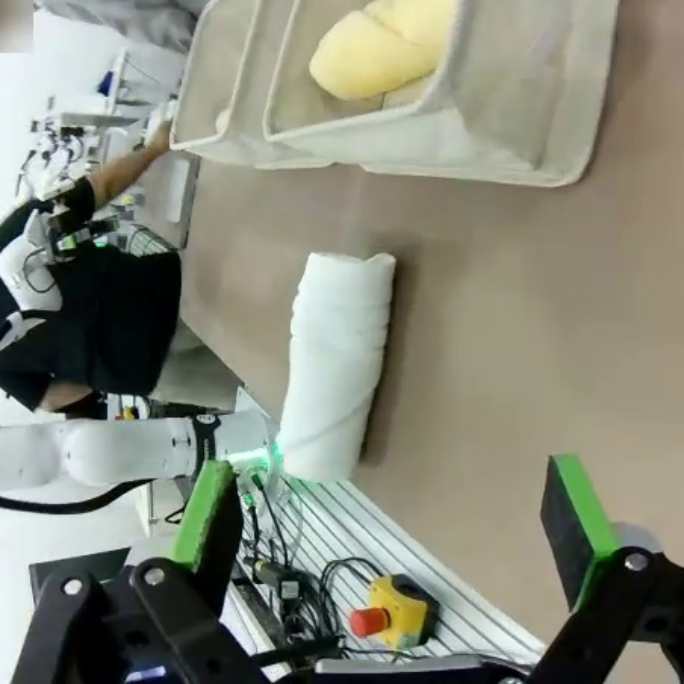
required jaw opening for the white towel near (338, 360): 0.083 metres
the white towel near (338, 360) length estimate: 0.205 metres
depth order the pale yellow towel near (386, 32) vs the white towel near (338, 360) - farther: the white towel
